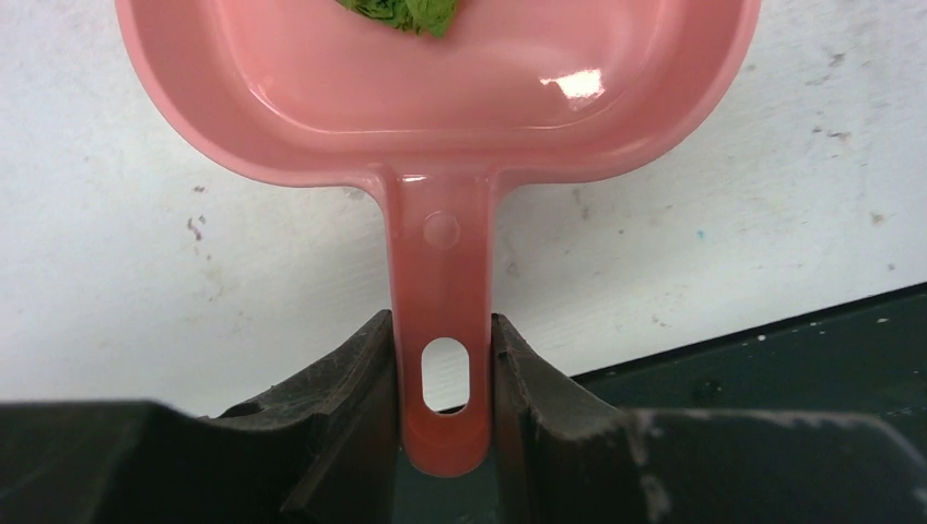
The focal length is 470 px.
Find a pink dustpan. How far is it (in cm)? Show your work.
Location: (561, 87)
Opposite edges: (437, 39), (437, 474)
Apparent size = 474 - 39 = 435 px
True size ≈ 12.0 cm
Depth = focal length · true size / apparent size = 470 · 12.0 / 435 = 13.0 cm
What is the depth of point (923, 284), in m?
0.212
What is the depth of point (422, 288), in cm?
11.8
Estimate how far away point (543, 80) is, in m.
0.135
